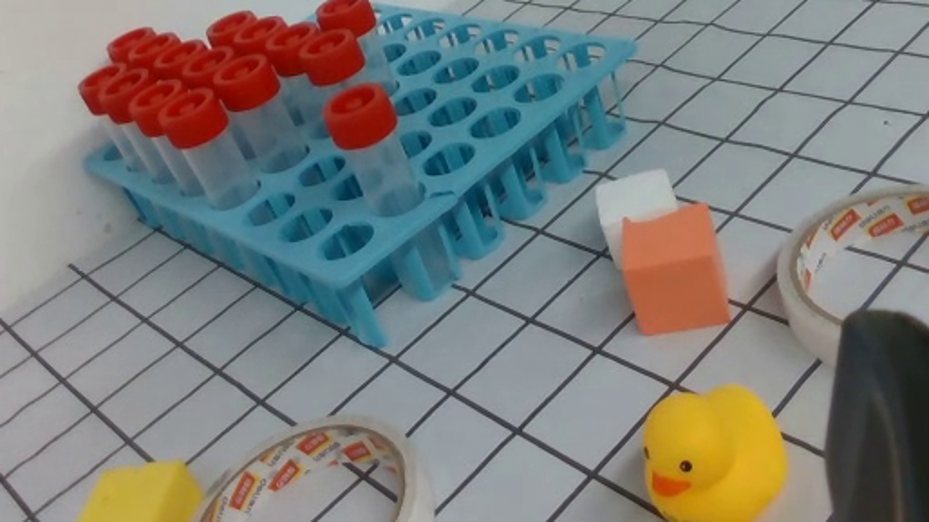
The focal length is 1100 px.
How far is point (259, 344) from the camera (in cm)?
51.4
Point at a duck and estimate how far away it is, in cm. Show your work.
Pixel: (711, 461)
Edge pixels: (646, 465), (786, 454)
Size in the image = √((786 − 646)² + (465 − 454)²) = 140 px
True size ≈ 4.6 cm
Distance = focal length × true size ÷ size in the image = 1100 × 4.6 ÷ 140 = 36.1 cm
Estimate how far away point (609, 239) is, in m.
0.455
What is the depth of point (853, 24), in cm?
59.1
